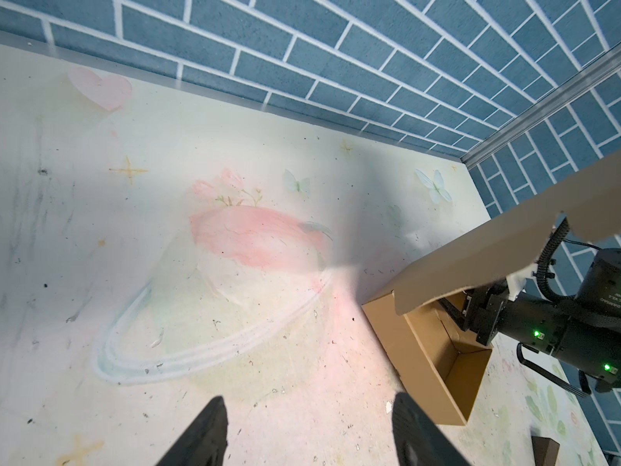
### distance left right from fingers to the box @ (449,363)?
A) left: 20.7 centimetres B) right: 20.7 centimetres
B)

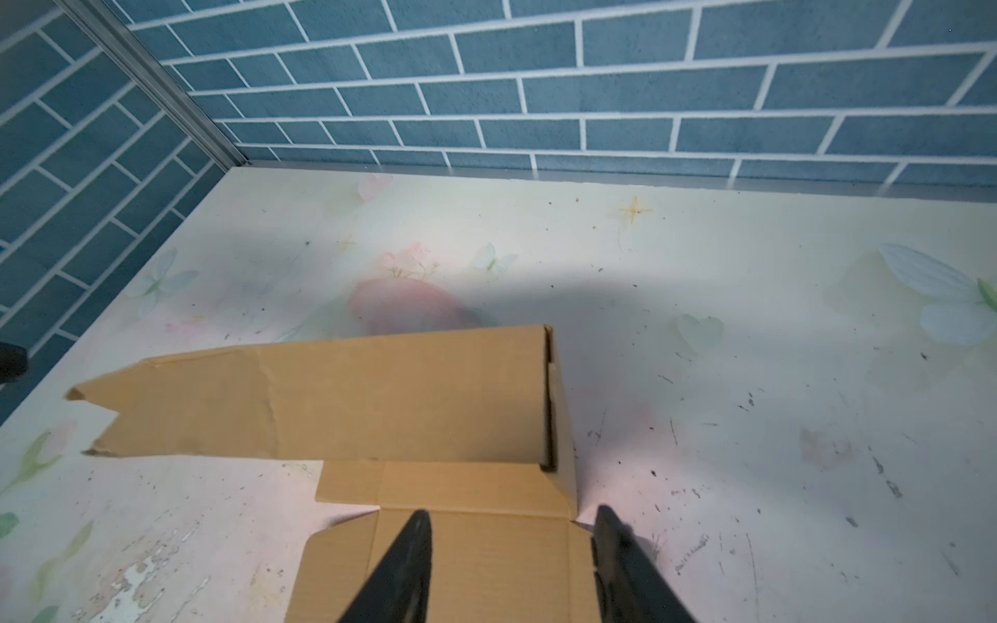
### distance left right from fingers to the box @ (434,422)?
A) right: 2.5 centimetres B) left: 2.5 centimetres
B)

